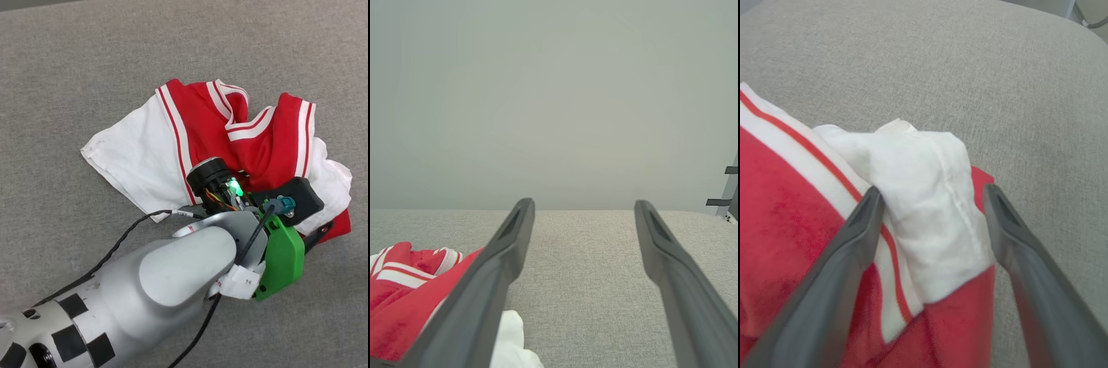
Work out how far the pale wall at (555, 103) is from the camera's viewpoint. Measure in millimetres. Estimated at 535 mm.
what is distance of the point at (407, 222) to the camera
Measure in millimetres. Roughly 404 mm from the viewpoint.
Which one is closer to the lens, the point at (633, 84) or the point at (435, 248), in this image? The point at (435, 248) is closer.
